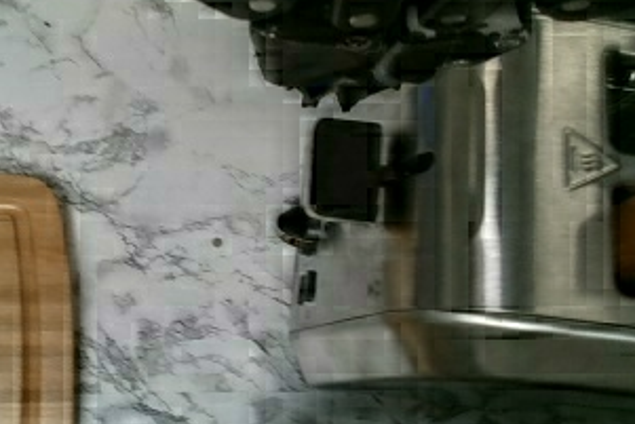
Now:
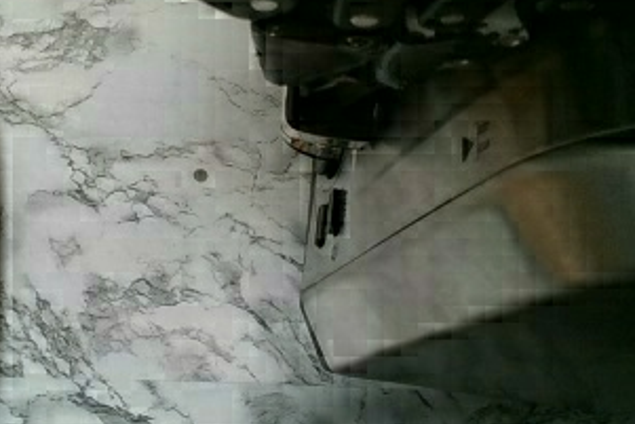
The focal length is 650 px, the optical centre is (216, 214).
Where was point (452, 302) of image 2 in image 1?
[368, 370]
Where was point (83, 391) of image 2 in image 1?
[141, 401]
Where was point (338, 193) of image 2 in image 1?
[311, 272]
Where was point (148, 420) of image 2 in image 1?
[186, 420]
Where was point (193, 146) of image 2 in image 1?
[210, 220]
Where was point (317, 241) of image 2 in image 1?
[298, 301]
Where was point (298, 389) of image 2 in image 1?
[288, 394]
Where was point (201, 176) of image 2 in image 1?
[217, 242]
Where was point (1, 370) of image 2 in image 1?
[84, 388]
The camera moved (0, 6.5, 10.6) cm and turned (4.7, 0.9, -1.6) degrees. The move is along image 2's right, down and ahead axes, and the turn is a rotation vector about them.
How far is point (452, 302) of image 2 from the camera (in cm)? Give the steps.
Match in image 1: (368, 370)
Lens distortion: small
Corrected for the turn = (368, 370) rotated by (-4.7, -0.9, 1.6) degrees = (355, 431)
Shift in y = 431 - 302 = 129 px
Pixels from centre = 431 - 214 = 217 px
Depth = (focal length * move down - pixels from centre * move ahead) / shift = (650 * 6.5 - 217 * 10.6) / 129 = (4225 - 2300.2) / 129 = 1924.8 / 129 = 14.9 cm
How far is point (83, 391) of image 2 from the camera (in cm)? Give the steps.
Match in image 1: (141, 401)
Lens distortion: small
Corrected for the turn = (141, 401) rotated by (-4.7, -0.9, 1.6) degrees = (122, 458)
Shift in y = 458 - 391 = 67 px
Pixels from centre = 458 - 214 = 244 px
Depth = (focal length * move down - pixels from centre * move ahead) / shift = (650 * 6.5 - 244 * 10.6) / 67 = (4225 - 2586.4) / 67 = 1638.6 / 67 = 24.5 cm
